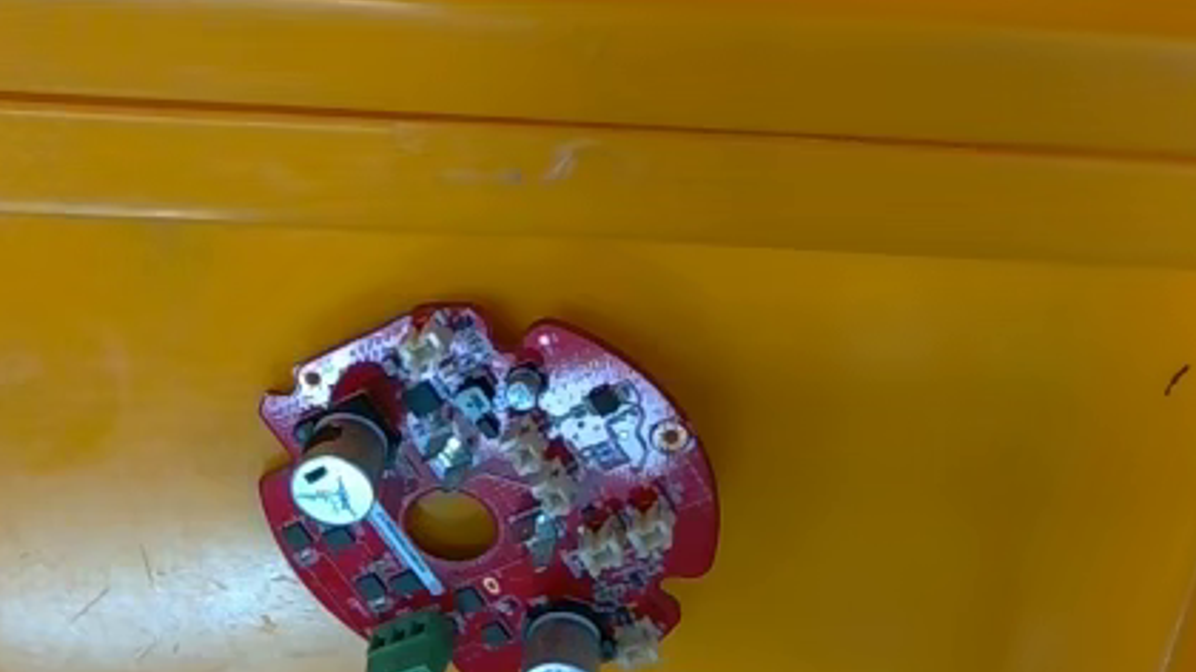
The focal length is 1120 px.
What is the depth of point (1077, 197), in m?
0.15
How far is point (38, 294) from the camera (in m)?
0.21
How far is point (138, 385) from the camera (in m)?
0.22
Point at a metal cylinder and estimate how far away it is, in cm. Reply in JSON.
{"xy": [559, 662], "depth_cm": 22.0}
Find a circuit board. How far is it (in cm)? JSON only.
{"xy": [588, 479], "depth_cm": 21.6}
